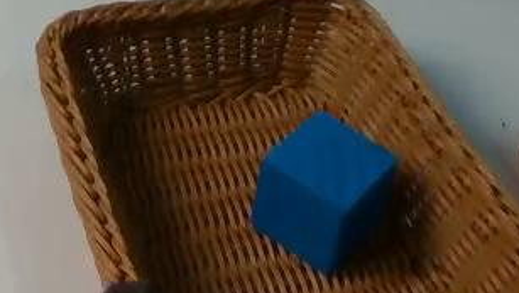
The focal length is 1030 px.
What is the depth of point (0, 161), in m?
0.575
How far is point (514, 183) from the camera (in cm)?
59.8
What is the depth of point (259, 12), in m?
0.602
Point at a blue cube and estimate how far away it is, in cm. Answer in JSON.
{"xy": [328, 176], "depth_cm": 50.0}
